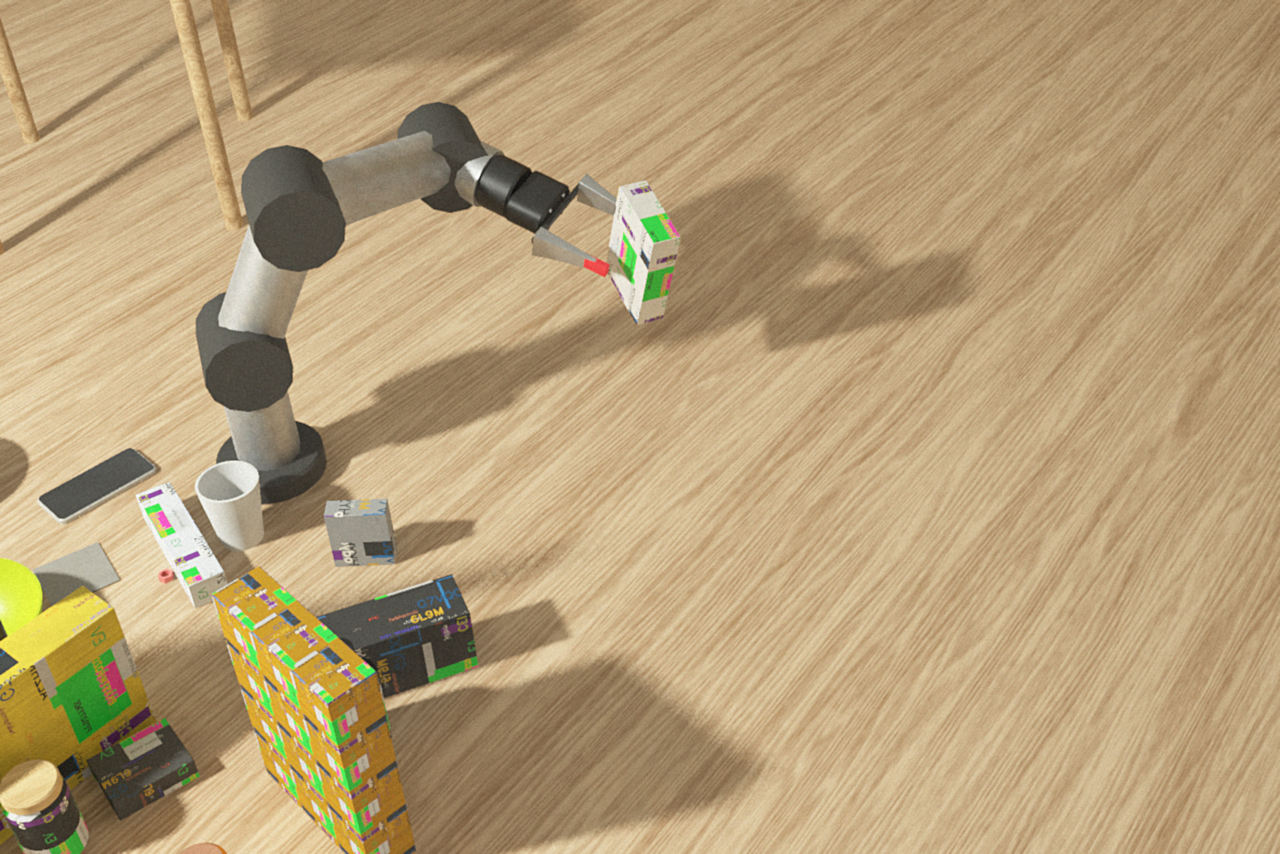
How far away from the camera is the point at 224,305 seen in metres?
1.790

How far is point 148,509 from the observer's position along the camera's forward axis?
185.4 centimetres

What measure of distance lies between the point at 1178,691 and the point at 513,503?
81.7 cm

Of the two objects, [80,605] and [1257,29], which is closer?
[80,605]

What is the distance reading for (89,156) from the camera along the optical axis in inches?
103.84

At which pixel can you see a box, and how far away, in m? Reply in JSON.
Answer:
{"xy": [642, 252], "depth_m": 1.869}

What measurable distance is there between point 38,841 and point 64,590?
1.344 ft

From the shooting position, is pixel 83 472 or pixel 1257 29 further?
pixel 1257 29

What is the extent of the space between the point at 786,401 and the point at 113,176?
1299 mm

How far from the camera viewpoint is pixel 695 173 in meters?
2.516

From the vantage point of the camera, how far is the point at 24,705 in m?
1.477

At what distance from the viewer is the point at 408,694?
5.441 ft

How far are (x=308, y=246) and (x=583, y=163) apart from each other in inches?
36.27

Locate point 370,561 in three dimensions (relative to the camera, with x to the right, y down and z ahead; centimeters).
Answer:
(-32.7, 16.3, 181.2)

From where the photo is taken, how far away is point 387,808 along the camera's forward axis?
143.1 cm

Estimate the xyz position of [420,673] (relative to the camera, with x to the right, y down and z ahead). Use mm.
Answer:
(-243, 273, 1654)

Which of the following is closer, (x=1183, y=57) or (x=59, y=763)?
(x=59, y=763)

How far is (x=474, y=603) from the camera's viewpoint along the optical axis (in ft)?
5.782

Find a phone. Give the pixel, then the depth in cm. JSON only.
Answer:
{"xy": [96, 485], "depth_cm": 193.8}
